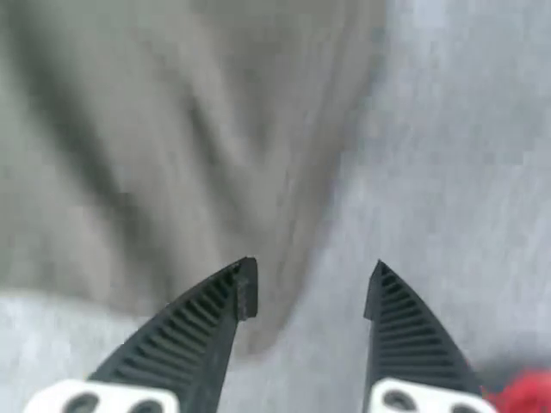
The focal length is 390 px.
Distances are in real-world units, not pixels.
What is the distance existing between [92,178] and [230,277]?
0.330ft

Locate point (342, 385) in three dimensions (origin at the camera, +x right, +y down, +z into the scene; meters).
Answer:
(0.034, 0.102, 0.224)

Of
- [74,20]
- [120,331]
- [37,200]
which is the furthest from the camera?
[120,331]

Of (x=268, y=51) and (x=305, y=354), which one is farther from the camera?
(x=305, y=354)

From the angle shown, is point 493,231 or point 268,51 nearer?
point 268,51

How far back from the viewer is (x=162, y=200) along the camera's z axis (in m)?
0.19

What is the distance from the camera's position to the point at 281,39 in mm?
168

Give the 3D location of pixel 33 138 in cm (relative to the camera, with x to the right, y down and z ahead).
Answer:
(-11.3, -3.1, 17.6)

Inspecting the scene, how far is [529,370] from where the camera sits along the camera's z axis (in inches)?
8.61

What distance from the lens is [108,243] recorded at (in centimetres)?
19.2

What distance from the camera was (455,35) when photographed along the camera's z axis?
0.17 m

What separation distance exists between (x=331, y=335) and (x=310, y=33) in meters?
0.15

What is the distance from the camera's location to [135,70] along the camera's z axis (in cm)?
17.0

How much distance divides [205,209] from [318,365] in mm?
109

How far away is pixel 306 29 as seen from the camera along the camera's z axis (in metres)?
0.17

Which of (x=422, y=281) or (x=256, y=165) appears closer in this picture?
(x=256, y=165)

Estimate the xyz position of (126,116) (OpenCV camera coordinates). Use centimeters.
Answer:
(-7.1, -4.1, 17.5)

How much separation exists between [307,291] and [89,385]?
0.14m

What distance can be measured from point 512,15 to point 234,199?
0.15 meters

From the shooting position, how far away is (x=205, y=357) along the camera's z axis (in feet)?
0.29

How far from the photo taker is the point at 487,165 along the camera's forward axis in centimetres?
19.1

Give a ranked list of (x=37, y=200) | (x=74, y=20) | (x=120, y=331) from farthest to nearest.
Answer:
(x=120, y=331), (x=37, y=200), (x=74, y=20)
